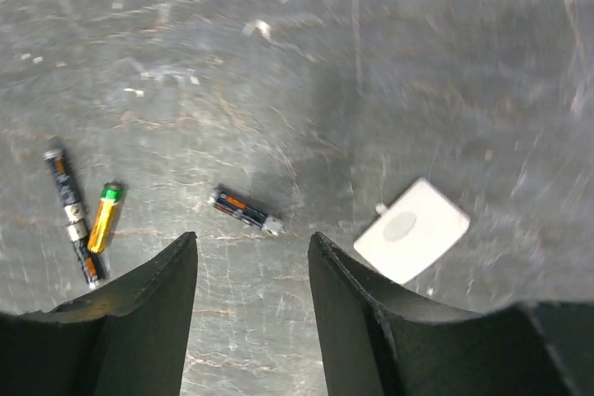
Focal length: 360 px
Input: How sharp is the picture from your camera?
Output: It's a bit soft and low in detail, though the main objects can still be made out.
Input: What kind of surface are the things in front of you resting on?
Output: A grey, marble-patterned surface
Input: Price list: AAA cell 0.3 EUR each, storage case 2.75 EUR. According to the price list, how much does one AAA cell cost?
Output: One AAA cell costs 0.3 EUR.
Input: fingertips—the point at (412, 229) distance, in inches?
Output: 3 in
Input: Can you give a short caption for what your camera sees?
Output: Batteries and a white device below a gripper
